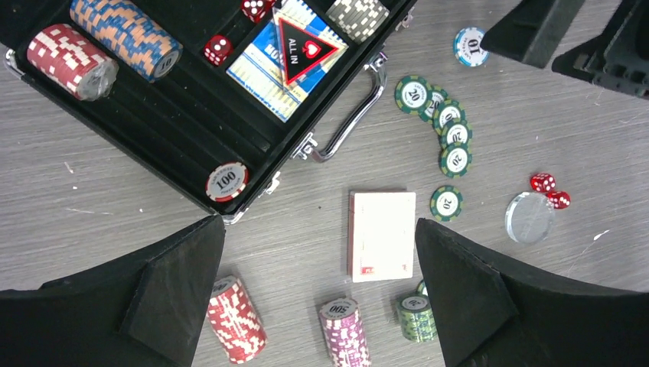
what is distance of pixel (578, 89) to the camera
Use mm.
around 395 mm
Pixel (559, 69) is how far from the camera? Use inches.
around 12.3 in
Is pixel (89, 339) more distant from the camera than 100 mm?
nope
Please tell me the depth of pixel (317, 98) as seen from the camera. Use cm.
around 29.3 cm
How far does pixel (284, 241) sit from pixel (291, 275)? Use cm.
around 3.7 cm
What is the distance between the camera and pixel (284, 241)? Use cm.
around 33.0 cm
